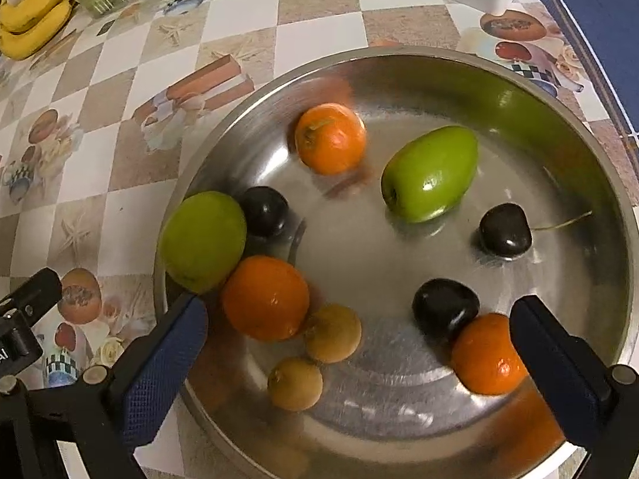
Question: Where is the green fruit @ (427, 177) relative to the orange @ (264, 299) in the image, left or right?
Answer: Right.

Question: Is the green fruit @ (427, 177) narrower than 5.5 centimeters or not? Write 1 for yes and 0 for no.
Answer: 1

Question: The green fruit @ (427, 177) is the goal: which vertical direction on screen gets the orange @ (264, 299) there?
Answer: Up.

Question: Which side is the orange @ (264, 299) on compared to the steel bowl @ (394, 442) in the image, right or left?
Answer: Left.

